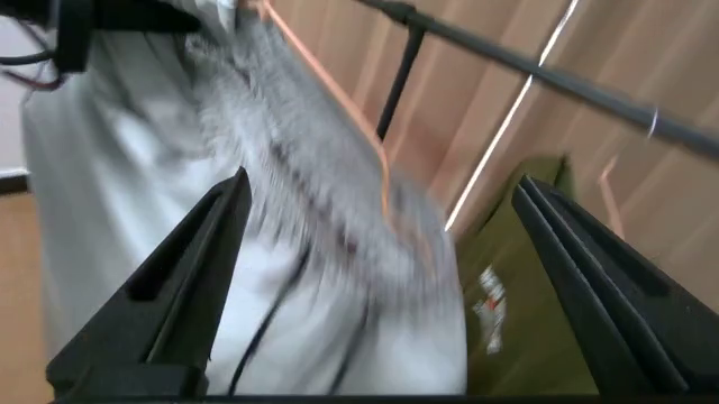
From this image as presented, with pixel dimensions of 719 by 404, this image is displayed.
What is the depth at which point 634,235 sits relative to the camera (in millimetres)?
638

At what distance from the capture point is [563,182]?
25.19 inches
